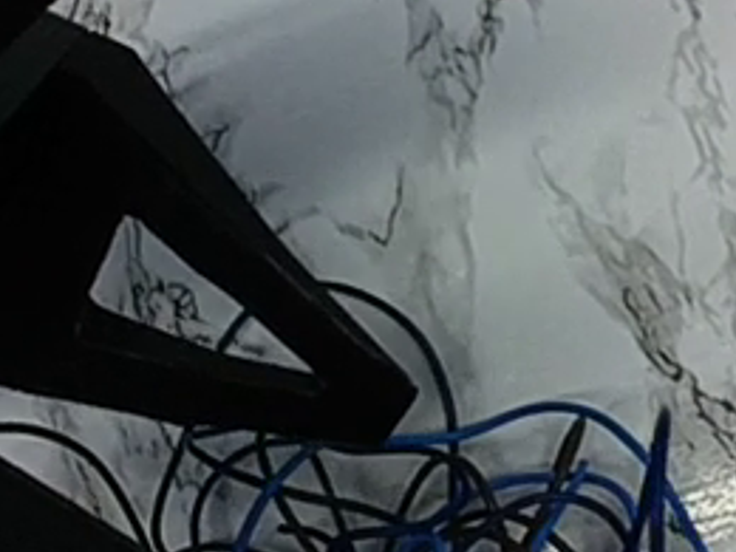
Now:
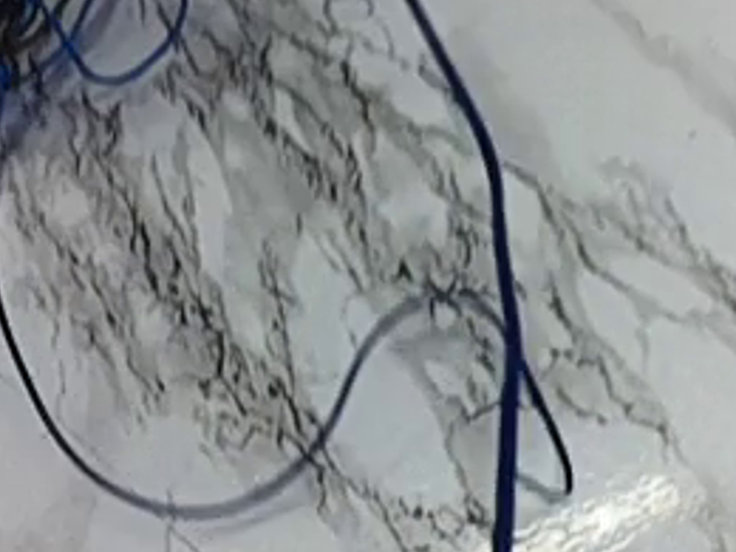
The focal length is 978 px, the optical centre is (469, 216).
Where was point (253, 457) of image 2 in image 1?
out of view
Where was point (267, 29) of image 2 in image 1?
out of view
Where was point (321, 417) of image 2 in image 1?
out of view
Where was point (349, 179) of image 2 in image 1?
out of view
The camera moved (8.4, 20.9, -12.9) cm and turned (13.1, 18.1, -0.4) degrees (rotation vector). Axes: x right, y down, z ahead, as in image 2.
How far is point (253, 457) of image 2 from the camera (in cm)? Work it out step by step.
Match in image 1: out of view, so can't triangulate
Estimated depth ≈ 21.9 cm
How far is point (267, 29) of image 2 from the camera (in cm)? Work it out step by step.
Match in image 1: out of view, so can't triangulate
Estimated depth ≈ 27.4 cm
